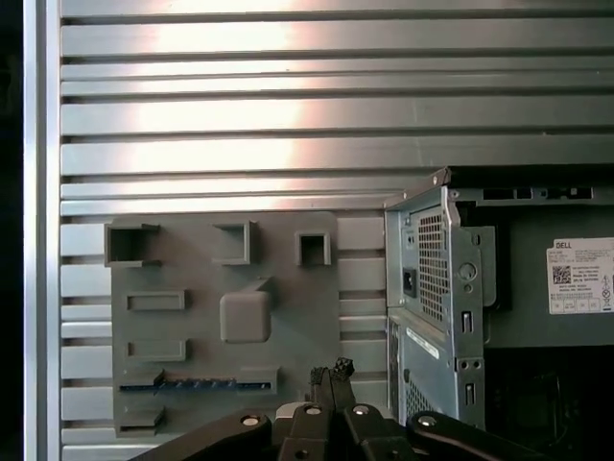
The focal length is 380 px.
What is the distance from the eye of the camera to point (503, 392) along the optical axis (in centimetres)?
34.8

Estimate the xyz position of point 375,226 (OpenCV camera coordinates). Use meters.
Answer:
(0.068, -0.009, 0.372)

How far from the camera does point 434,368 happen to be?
0.232 metres

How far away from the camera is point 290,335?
36.3 cm

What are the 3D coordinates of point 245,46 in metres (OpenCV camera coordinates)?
(-0.060, -0.188, 0.376)

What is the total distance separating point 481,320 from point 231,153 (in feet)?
0.887

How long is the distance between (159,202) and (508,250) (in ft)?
1.004

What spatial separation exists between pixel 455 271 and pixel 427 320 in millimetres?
100

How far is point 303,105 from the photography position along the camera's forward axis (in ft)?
1.230

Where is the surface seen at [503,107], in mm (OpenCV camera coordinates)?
(197, -128, 376)

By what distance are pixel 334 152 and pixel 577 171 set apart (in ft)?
0.700

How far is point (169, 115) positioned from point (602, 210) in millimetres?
359

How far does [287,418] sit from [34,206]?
0.376 meters

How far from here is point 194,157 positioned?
373 millimetres

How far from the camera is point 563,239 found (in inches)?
8.46

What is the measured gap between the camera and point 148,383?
33.8 cm

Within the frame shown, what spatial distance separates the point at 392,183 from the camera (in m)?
0.374

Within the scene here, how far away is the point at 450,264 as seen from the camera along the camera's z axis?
0.201 metres
